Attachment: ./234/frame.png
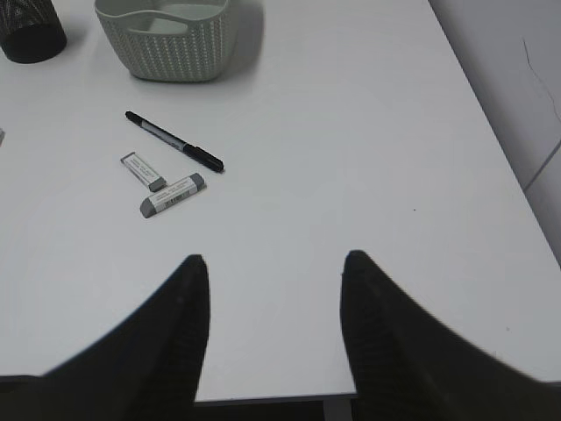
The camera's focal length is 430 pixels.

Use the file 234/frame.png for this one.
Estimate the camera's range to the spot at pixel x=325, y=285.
~365 mm.
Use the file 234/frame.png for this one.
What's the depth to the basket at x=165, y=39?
~465 mm.
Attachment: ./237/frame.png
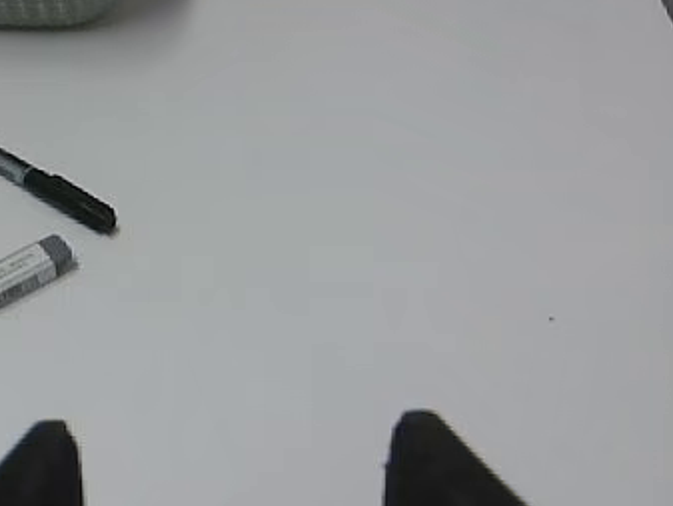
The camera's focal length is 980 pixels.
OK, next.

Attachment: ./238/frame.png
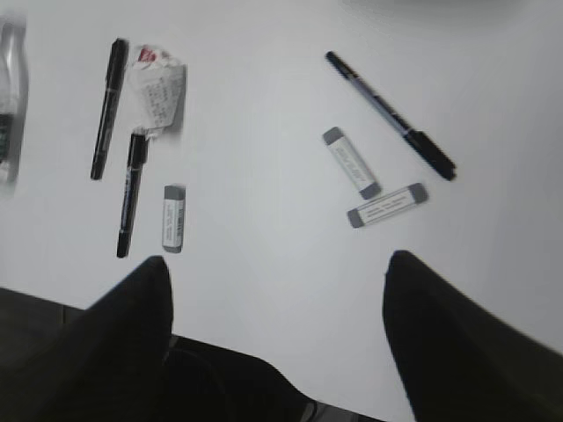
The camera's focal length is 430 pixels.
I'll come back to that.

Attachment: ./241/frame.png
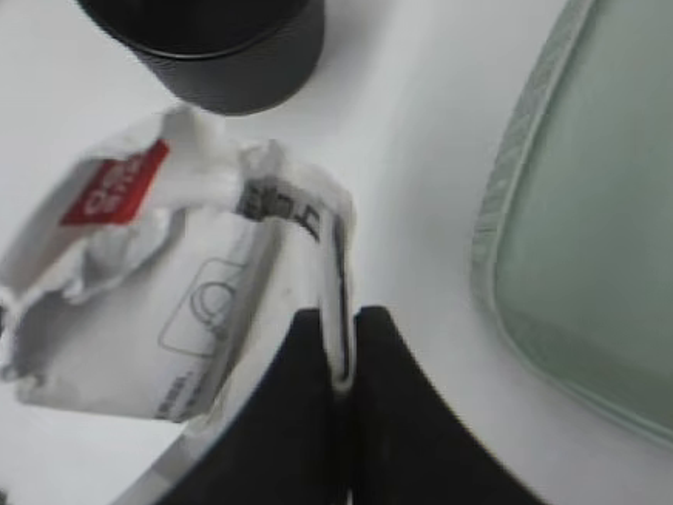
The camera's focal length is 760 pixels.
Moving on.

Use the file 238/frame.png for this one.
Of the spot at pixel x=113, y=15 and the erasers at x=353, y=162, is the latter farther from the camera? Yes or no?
No.
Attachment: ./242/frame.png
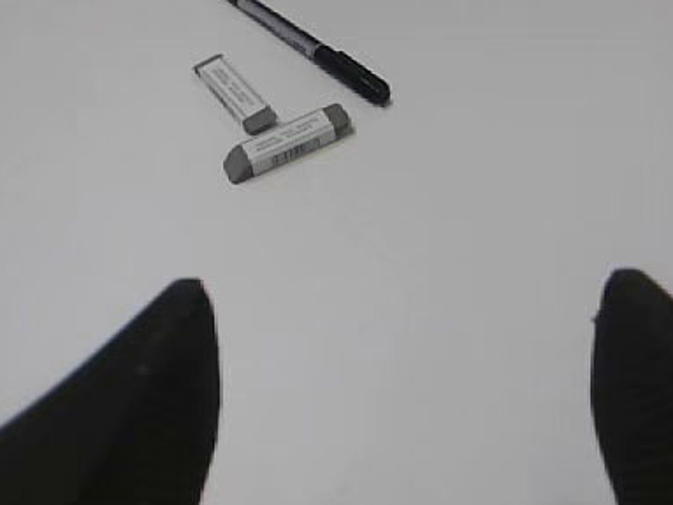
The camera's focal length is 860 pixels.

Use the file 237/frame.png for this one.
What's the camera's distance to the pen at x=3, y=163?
~445 mm.
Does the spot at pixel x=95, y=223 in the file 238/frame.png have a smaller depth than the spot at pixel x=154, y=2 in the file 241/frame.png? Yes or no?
No.
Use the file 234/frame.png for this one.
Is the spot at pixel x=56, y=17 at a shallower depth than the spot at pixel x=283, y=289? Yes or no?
No.
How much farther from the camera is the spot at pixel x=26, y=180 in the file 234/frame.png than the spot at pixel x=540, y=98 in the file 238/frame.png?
113 mm.
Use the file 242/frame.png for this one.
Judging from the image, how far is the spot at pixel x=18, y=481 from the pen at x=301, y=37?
~402 mm.
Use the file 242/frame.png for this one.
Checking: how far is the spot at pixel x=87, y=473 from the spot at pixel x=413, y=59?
~398 mm.
